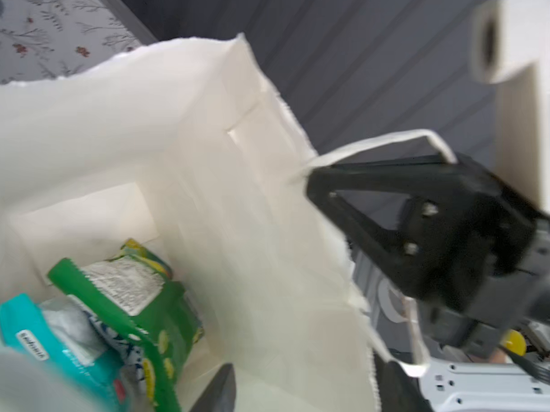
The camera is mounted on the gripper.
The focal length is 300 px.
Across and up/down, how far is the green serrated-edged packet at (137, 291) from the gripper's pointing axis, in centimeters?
left: 13.8 cm, down: 8.3 cm
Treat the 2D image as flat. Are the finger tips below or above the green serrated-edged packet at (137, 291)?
below
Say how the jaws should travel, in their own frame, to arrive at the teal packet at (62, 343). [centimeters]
left: 16.5 cm, down: 8.2 cm, forward: 8.6 cm
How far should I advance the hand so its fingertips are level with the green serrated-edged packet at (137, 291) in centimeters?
13.5 cm
